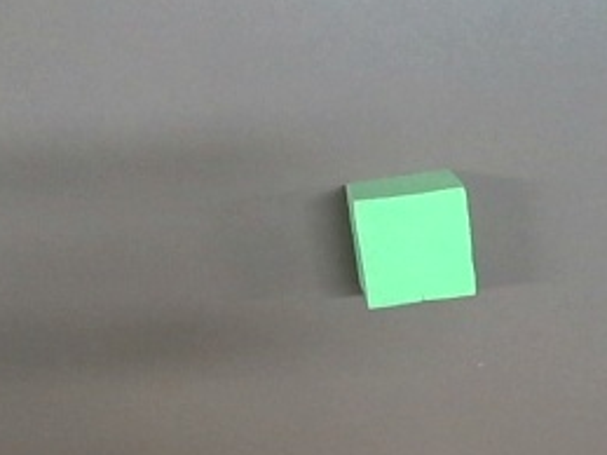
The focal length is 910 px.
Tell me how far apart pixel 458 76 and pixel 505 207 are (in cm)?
8.1

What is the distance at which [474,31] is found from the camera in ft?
1.677

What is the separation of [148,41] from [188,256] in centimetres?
12.6

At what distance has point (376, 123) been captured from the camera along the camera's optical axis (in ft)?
1.717

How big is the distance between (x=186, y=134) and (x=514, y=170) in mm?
190

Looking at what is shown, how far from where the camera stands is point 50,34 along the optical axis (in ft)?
1.693

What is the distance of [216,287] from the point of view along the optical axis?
547 mm

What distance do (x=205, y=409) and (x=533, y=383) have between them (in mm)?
206

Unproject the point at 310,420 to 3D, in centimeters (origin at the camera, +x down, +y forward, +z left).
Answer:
(12.2, 56.6, -0.5)

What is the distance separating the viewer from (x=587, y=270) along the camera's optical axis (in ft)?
1.773

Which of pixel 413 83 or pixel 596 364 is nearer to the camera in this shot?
pixel 413 83

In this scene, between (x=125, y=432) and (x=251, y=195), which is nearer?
(x=251, y=195)

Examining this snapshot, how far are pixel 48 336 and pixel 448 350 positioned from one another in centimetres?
24.6

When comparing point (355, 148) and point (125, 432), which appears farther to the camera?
point (125, 432)

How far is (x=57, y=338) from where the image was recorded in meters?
0.557

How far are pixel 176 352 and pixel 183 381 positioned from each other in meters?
0.019

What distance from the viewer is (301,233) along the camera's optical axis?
21.20 inches

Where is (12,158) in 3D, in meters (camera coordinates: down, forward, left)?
(-0.039, 0.532, 0.168)

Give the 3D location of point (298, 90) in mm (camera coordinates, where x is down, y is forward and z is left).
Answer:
(-77, 520, 2)

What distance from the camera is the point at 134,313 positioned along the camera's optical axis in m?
0.552

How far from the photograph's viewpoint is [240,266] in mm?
544
